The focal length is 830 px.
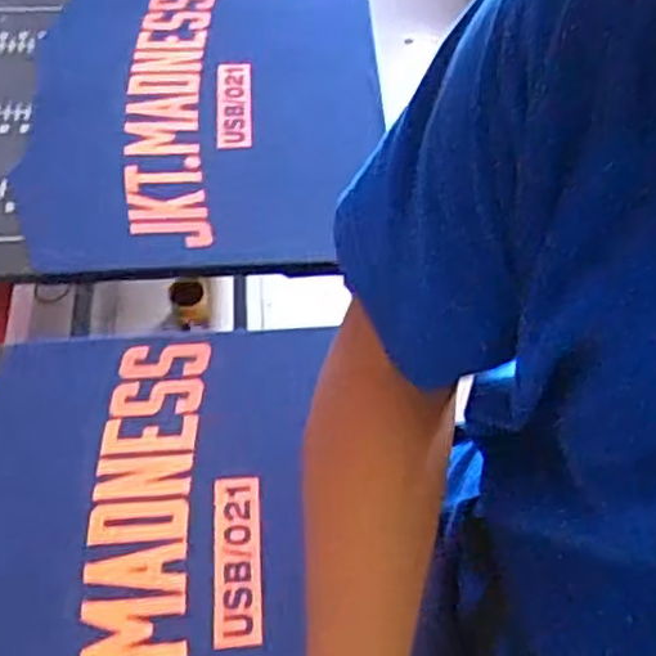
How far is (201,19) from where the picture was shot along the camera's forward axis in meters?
0.940

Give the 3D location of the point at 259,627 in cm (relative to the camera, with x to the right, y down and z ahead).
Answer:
(-4.8, 21.1, 59.7)

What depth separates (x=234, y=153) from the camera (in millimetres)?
832

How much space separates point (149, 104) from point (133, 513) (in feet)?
1.447

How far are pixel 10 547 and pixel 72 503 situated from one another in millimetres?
51

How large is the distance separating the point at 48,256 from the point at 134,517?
264 mm

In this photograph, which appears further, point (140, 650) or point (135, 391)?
point (135, 391)

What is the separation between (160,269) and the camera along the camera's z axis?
75.6 centimetres

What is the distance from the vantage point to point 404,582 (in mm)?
434

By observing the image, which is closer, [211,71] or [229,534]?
[229,534]

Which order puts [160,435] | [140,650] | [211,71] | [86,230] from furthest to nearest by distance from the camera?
[211,71], [86,230], [160,435], [140,650]

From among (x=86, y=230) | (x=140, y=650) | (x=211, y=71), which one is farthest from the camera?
(x=211, y=71)

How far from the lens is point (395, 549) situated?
1.418ft

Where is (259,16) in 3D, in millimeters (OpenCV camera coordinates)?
(-79, -359, 938)

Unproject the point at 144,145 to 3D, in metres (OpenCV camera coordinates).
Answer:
(-0.185, -0.184, 0.834)

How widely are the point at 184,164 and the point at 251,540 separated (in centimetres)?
38.3

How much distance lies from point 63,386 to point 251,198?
0.252 metres

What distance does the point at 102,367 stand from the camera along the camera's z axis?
2.285 ft

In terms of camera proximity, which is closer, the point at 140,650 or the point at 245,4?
the point at 140,650

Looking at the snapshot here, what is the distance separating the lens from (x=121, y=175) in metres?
0.815

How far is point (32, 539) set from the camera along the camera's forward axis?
0.625 m

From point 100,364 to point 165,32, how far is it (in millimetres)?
433

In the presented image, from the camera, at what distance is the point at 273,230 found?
783 mm
